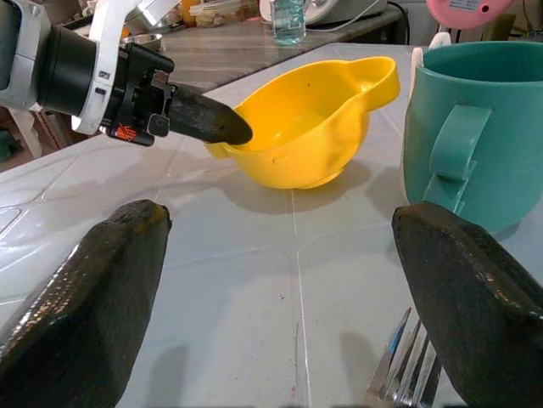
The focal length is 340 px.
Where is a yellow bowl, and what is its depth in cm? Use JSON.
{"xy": [308, 119], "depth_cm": 29.8}
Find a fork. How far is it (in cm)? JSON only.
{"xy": [405, 377], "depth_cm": 14.2}
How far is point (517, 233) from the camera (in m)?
0.202
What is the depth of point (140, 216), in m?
0.082
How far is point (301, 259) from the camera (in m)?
0.205
